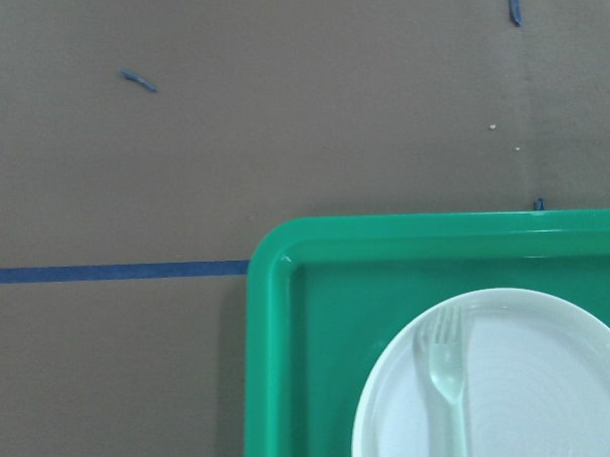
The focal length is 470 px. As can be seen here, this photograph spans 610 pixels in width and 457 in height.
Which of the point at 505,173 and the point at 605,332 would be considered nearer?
the point at 605,332

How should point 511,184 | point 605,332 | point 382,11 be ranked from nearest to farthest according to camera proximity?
point 605,332 → point 511,184 → point 382,11

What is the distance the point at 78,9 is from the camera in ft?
1.116

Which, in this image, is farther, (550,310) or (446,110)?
(446,110)

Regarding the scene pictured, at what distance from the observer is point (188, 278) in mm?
305

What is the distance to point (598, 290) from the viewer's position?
0.307 m

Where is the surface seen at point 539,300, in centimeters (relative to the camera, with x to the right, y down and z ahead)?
(14.4, 4.4, 28.8)

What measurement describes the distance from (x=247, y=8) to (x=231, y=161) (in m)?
0.118

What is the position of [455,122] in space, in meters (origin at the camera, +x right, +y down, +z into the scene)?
(0.106, -0.074, 0.330)

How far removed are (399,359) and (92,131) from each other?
256mm

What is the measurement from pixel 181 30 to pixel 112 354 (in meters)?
0.231

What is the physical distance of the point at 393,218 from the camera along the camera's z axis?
280 mm

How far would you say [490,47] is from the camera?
1.120 feet

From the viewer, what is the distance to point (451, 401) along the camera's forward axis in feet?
0.925

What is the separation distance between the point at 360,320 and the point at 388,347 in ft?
0.094

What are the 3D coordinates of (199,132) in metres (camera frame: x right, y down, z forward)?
(-0.074, -0.067, 0.324)

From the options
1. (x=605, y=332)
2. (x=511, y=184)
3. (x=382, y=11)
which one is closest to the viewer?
(x=605, y=332)

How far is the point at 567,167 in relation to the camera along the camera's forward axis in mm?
326

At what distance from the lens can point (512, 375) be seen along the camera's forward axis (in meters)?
0.290

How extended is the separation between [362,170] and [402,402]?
0.152m

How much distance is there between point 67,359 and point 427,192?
10.25 inches

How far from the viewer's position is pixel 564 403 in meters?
0.287

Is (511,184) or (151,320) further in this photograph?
(511,184)
